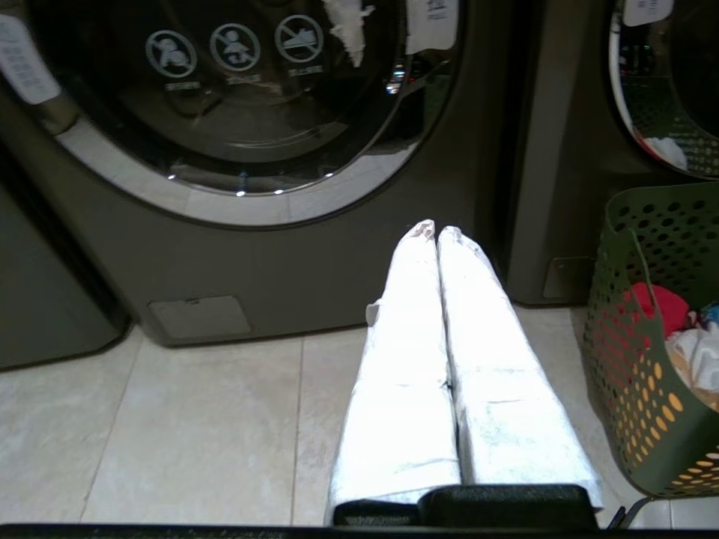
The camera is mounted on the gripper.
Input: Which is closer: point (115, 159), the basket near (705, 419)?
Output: The basket near (705, 419).
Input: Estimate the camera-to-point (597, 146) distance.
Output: 68.4 cm.
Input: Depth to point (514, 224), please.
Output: 82.6 cm.
